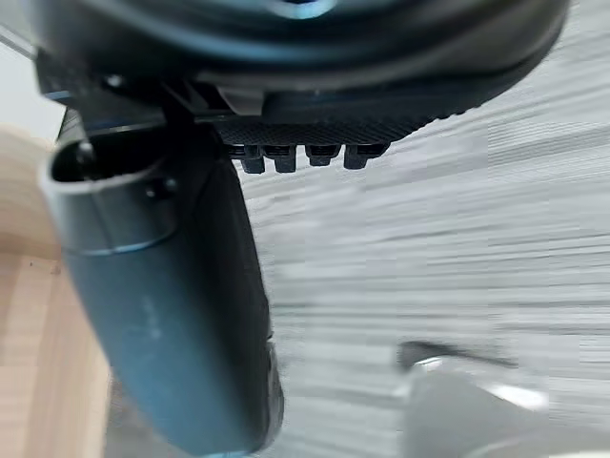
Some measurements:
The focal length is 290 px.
1. Is pixel (326, 334) farther from the camera than pixel (209, 327), or is it the other way around?
pixel (326, 334)
2. Let me know the depth of pixel (188, 335).
0.063 meters
3. Length of the straight line joining pixel (143, 366) and pixel (188, 335)?
0.014 meters
4. Given 0.04 meters, is pixel (143, 366) nearer the camera than that?
no
5. How far is pixel (560, 153) from where the picture was taken?
0.483 meters
6. How much distance separates the camera from pixel (116, 17)?
0.041 meters
